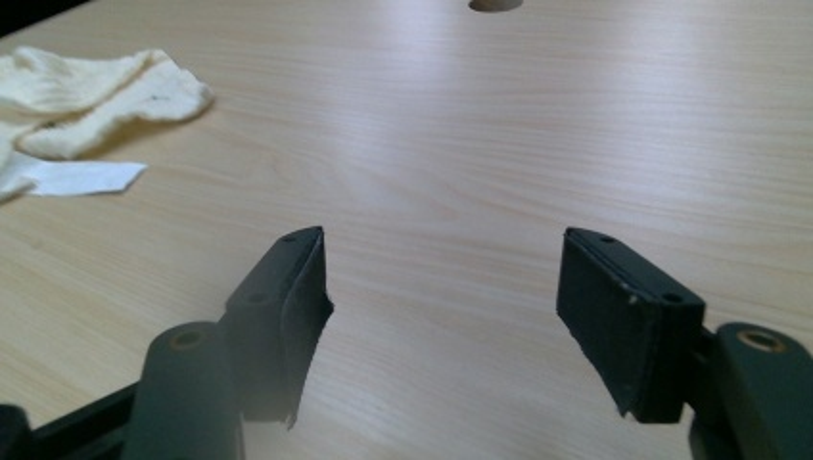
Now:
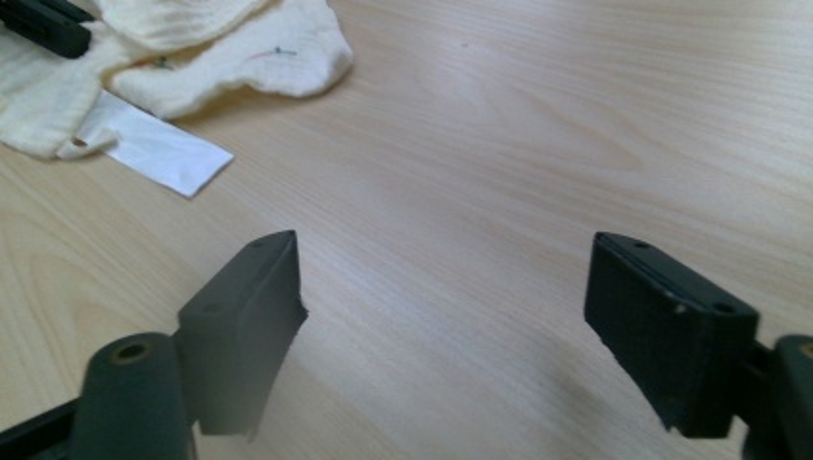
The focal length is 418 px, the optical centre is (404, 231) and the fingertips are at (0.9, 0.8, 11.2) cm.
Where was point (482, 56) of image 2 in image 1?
[326, 143]
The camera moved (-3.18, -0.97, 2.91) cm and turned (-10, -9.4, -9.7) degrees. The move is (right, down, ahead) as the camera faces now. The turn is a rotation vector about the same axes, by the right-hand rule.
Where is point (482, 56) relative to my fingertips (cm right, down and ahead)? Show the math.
In image 1: (326, 143)
Lens distortion: small
With the camera's turn undone = (326, 143) rotated by (10, 9.4, 9.7) degrees = (416, 58)
Shift in x = 416 - 482 = -66 px
Pixels from centre = 416 - 404 = 12 px
Depth = (focal length * move right - pixels from centre * move ahead) / shift = (418 * (-3.18) - 12 * 2.91) / (-66) = (-1329.24 - 34.92) / (-66) = -1364.16 / (-66) = 20.7 cm
Right of the camera = (x - centre x) * depth / focal length = (482 - 404) * 20.7 / 418 = 3.9 cm
Down from the camera = (y - centre y) * depth / focal length = (56 - 231) * 20.7 / 418 = -8.7 cm
Offset = (right, down, depth) - fingertips = (3.9, -8.7, 20.7) - (0.9, 0.8, 11.2) = (3.0, -9.5, 9.5) cm
Would the fingertips close on that exact spot? no
